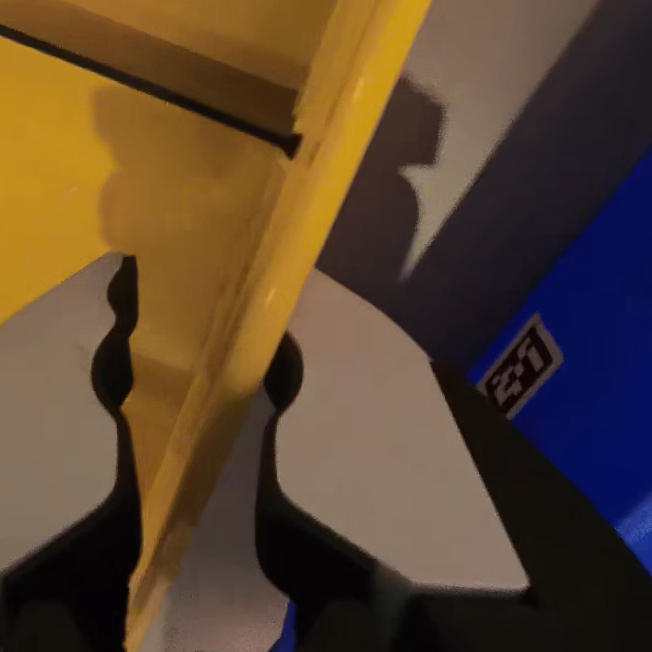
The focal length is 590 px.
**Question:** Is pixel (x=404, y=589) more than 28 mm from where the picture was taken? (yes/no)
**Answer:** yes

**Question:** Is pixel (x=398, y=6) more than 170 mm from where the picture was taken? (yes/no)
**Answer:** no

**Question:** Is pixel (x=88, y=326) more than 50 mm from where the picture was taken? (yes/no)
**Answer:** yes

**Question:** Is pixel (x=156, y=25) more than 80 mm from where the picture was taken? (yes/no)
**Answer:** yes

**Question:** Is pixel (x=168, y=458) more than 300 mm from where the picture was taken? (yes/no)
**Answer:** no

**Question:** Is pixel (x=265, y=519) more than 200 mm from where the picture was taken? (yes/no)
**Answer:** no

